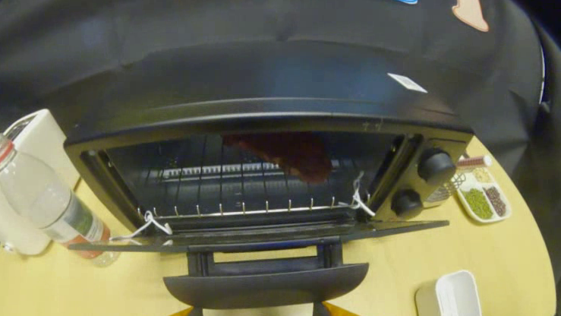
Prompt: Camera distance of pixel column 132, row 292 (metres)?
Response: The depth is 0.196 metres.

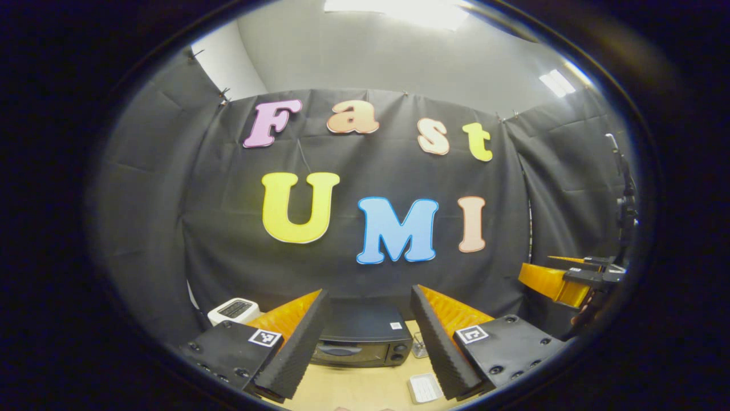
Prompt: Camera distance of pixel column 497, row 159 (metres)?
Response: The depth is 0.853 metres.

